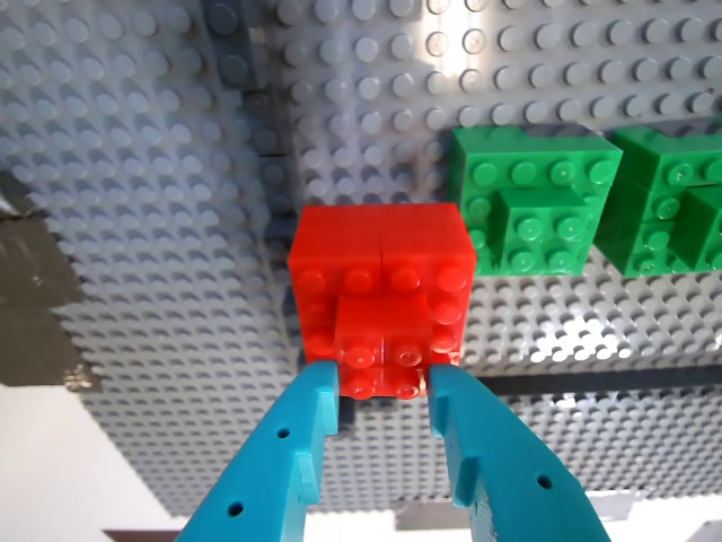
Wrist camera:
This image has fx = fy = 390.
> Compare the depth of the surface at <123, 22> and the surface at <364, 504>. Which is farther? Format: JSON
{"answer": "surface at <364, 504>"}
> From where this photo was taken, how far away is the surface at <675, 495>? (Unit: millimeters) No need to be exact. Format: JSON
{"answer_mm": 198}
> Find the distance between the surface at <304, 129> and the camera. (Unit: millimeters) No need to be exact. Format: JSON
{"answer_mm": 91}
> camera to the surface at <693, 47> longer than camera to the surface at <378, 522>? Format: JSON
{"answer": false}
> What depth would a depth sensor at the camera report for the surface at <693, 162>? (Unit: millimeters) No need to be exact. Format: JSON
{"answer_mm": 77}
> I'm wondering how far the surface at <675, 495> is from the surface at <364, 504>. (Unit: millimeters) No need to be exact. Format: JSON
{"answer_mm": 156}
